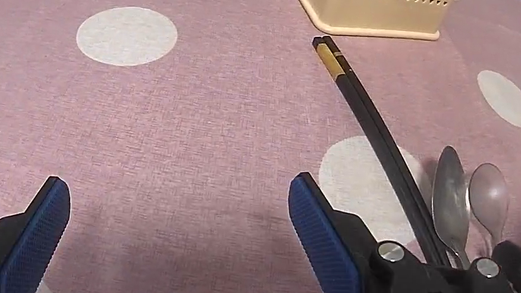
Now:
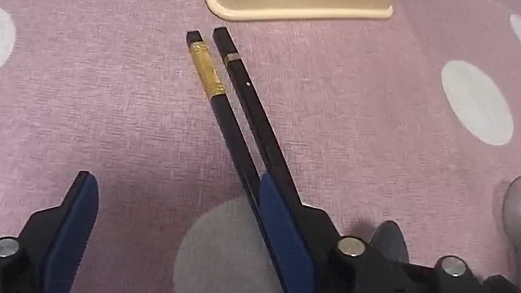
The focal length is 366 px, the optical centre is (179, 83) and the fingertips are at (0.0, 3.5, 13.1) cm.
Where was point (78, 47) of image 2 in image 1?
[229, 42]
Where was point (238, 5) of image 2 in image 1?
[337, 23]
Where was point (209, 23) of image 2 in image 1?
[317, 34]
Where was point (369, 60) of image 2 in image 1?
[425, 65]
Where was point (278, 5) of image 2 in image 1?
[363, 25]
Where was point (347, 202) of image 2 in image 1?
[421, 147]
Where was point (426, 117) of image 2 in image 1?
[468, 103]
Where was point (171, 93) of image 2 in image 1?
[300, 74]
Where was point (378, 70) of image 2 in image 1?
[432, 72]
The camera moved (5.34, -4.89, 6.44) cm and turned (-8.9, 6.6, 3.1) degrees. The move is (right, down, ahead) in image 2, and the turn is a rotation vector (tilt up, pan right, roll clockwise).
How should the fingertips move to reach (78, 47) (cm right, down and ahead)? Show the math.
Match in image 1: (229, 42)
Lens distortion: small
Corrected for the turn = (229, 42) rotated by (8.9, -6.6, -3.1) degrees = (183, -18)
Parallax in x = 183 - 78 = 105 px
Pixels from centre = 183 - 179 = 4 px
Depth = (focal length * move right - pixels from centre * move ahead) / parallax = (366 * 5.34 - 4 * 6.44) / 105 = (1954.44 - 25.76) / 105 = 1928.68 / 105 = 18.4 cm
Right of the camera: about -5.2 cm
Down from the camera: about -1.9 cm
Offset = (right, down, depth) - fingertips = (-5.2, -1.9, 18.4) - (0.0, 3.5, 13.1) = (-5.2, -5.4, 5.3) cm
Between the fingers? no
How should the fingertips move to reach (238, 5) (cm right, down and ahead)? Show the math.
Match in image 1: (337, 23)
Lens distortion: too large to triangulate
Depth: about 19.4 cm
Right of the camera: about 3.2 cm
Down from the camera: about -4.3 cm
Offset = (right, down, depth) - fingertips = (3.2, -4.3, 19.4) - (0.0, 3.5, 13.1) = (3.2, -7.8, 6.3) cm
Between the fingers? no
